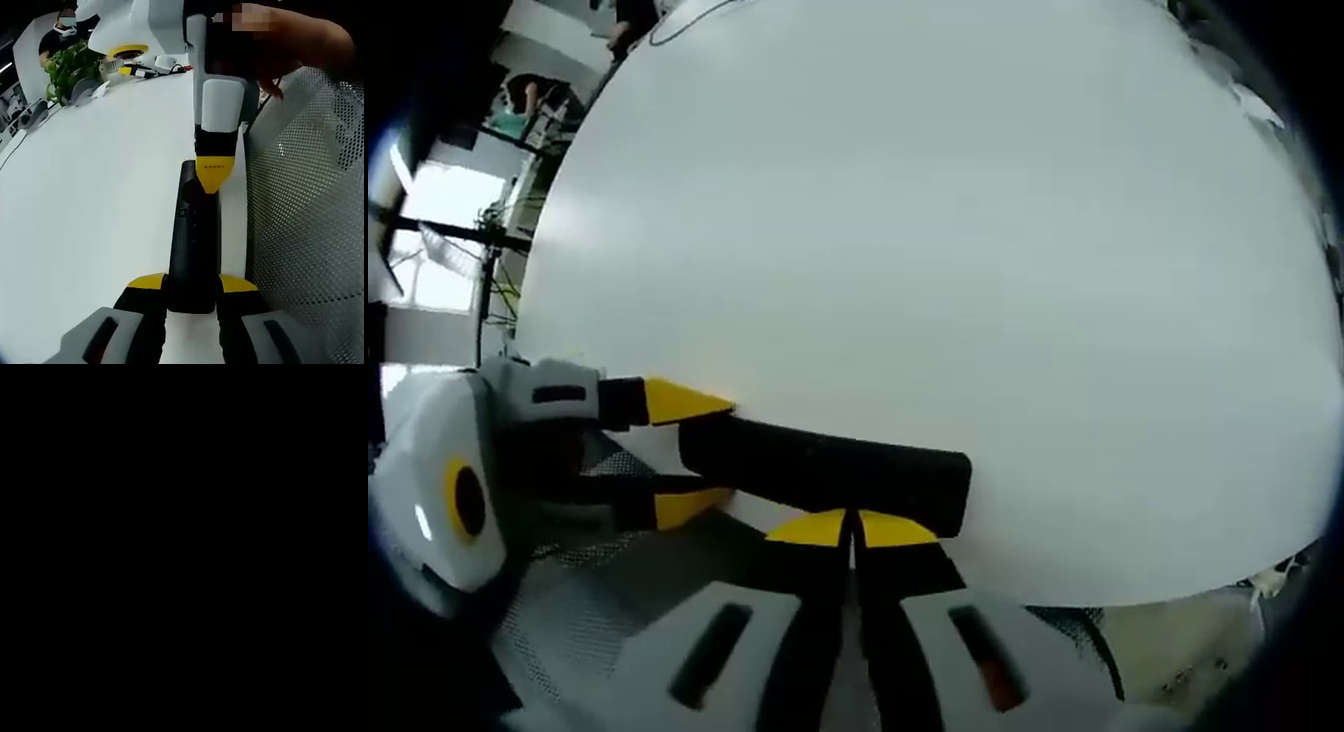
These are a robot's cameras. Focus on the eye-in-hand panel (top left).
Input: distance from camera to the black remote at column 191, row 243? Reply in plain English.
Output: 12.2 cm, roughly.
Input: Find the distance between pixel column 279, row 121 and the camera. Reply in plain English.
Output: Depth: 15.1 cm.
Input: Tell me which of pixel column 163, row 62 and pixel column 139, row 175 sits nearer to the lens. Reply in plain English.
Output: The closer one is pixel column 139, row 175.
